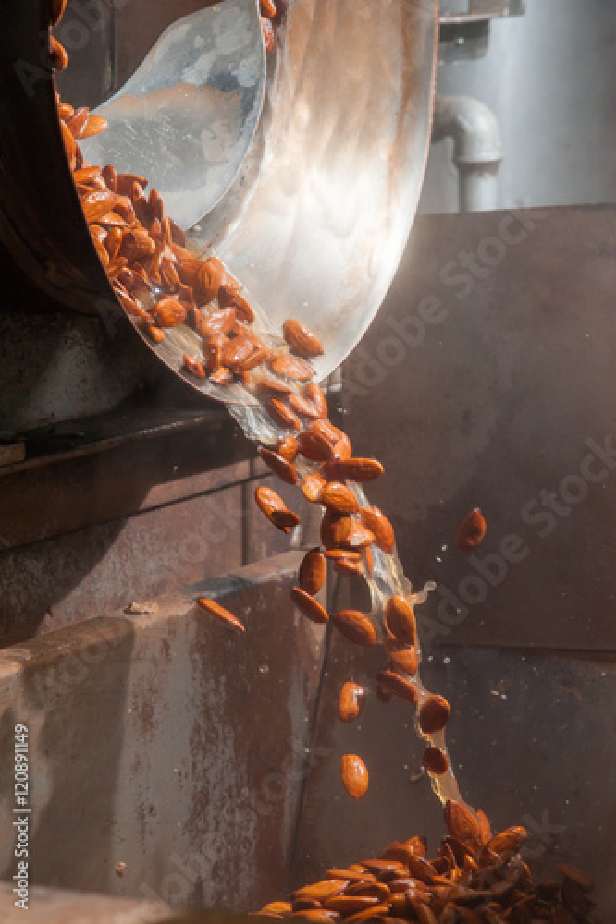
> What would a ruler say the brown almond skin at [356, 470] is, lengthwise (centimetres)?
2.2 centimetres
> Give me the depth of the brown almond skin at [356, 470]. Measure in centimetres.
61.4 centimetres
